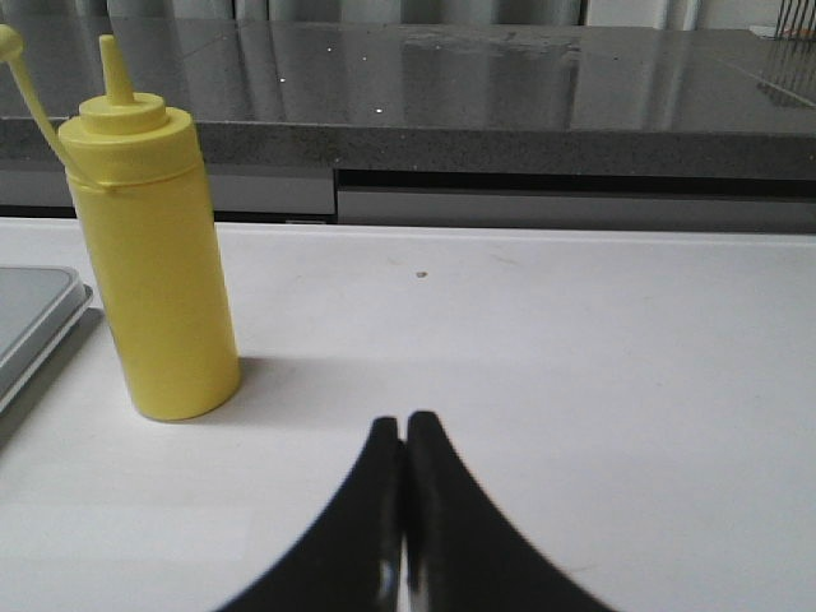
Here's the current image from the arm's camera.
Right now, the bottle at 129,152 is 9 inches from the gripper tips.
